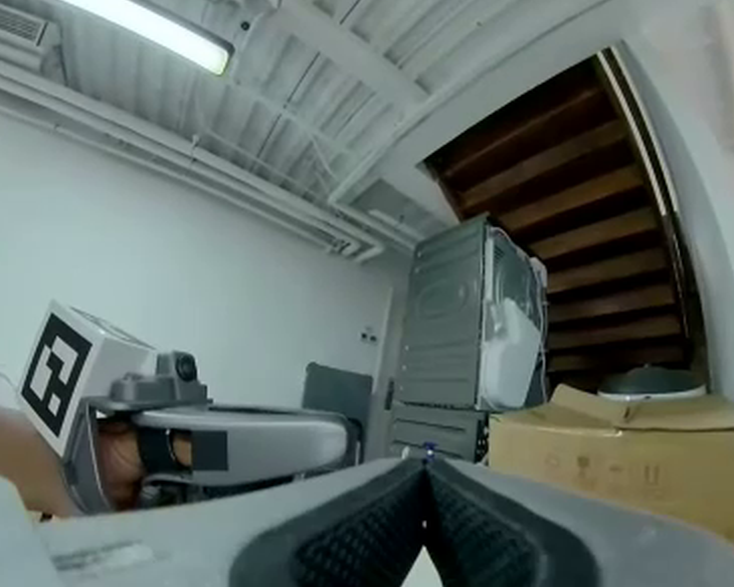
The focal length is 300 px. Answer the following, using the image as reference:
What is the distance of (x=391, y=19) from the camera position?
4.355 feet

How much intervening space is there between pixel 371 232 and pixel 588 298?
2027 mm

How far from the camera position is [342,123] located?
2104 millimetres

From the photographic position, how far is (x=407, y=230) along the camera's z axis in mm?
2696

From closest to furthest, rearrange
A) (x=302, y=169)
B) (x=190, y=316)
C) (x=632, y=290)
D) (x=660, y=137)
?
(x=660, y=137) → (x=632, y=290) → (x=190, y=316) → (x=302, y=169)

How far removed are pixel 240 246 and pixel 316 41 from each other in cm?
176.2

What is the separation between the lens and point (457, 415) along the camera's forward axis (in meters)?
1.041

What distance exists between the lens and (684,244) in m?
1.562

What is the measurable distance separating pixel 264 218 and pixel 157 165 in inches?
40.46

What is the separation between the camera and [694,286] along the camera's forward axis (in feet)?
5.109

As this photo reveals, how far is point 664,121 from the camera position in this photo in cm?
77.0

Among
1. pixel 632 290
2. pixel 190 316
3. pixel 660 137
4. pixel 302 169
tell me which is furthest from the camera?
pixel 302 169

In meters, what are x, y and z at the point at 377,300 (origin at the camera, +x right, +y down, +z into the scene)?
(0.104, 0.075, 3.266)

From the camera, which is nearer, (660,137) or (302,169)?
(660,137)

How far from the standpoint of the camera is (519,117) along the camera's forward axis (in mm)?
1555

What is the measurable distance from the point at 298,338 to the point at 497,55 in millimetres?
2533

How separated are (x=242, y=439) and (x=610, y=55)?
7.688ft

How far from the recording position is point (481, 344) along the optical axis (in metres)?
1.076

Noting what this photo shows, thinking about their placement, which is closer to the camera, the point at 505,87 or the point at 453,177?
the point at 505,87

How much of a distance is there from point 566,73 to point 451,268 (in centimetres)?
141.3

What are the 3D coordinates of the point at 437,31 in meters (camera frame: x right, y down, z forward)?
(0.315, -1.432, 1.322)

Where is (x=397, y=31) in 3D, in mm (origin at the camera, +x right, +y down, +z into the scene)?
(102, -1453, 1382)

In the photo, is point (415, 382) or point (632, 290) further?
point (632, 290)
